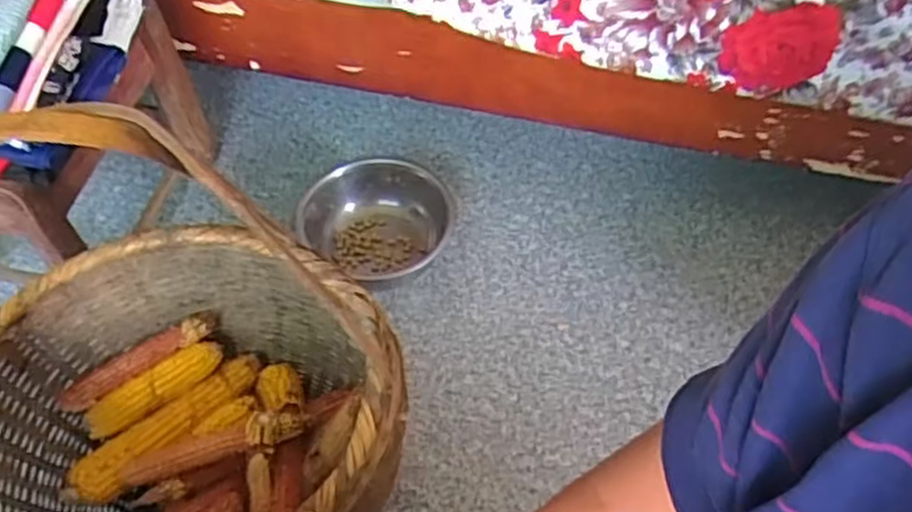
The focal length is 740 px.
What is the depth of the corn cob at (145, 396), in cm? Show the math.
Opposite edges: (88, 428), (222, 346)
Physical size ≈ 18.1 cm
Apparent size = √((222 − 88)² + (428 − 346)²) = 157 px
Distance from the camera = focal length × physical size ÷ apparent size = 740 × 18.1 ÷ 157 = 85.3 cm
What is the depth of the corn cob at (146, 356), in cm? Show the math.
Opposite edges: (59, 407), (213, 314)
Physical size ≈ 20.8 cm
Apparent size = √((213 − 59)² + (407 − 314)²) = 180 px
Distance from the camera = focal length × physical size ÷ apparent size = 740 × 20.8 ÷ 180 = 85.5 cm
